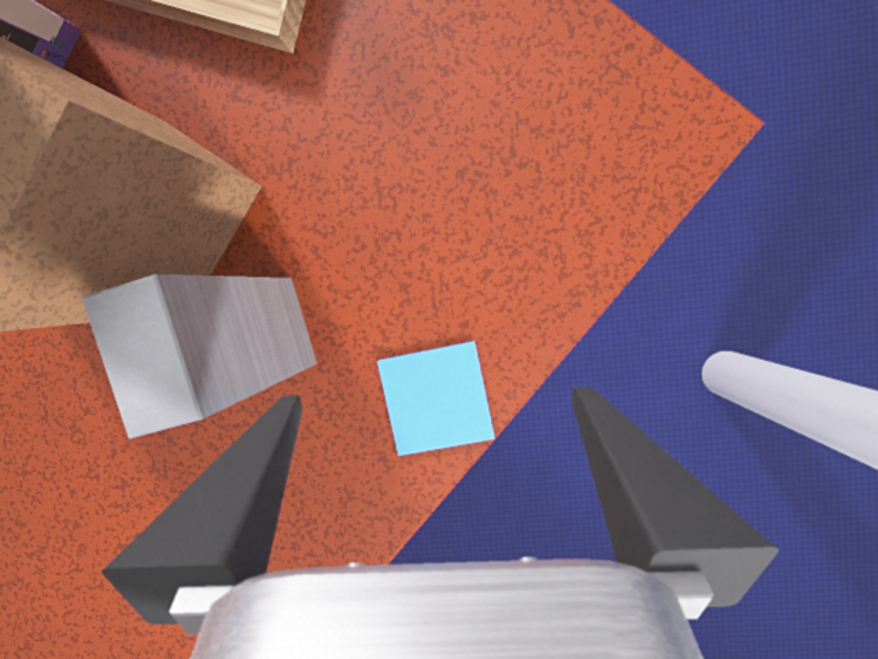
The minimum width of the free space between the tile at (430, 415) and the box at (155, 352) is 0.034m.
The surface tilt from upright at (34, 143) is 90 deg.
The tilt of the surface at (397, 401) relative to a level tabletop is 0 deg.
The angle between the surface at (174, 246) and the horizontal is 90 deg.
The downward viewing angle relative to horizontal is 82 deg.
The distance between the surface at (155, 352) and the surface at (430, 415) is 0.139m.
